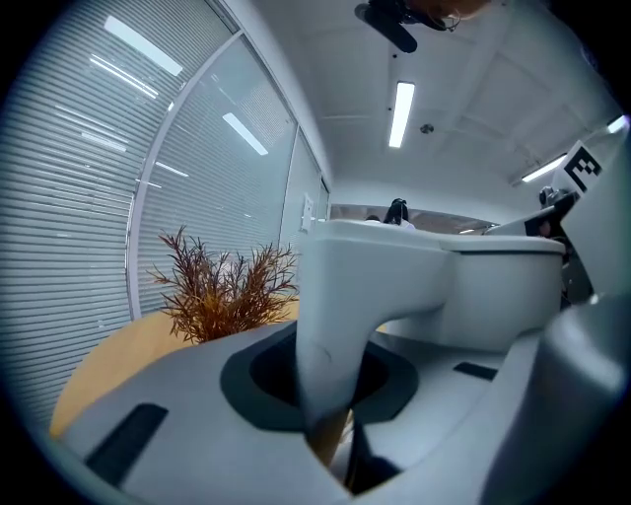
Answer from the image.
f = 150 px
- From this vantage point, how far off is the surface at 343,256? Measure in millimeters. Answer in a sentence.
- Along the camera's viewing axis, the surface at 343,256 is 61 mm out.
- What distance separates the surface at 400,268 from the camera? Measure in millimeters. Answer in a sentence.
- Looking through the camera, the surface at 400,268 is about 62 mm away.
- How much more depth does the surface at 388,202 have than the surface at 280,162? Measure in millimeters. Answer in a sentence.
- In this image, the surface at 388,202 is behind the surface at 280,162 by roughly 1739 mm.
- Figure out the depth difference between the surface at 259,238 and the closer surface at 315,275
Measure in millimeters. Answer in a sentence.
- The extra depth of the surface at 259,238 over the surface at 315,275 is 999 mm.
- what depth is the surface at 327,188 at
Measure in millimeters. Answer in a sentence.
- The surface at 327,188 appears at a camera distance of 2830 mm.
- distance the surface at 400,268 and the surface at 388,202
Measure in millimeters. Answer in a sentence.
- As the crow flies, the surface at 400,268 to the surface at 388,202 is 3380 mm.
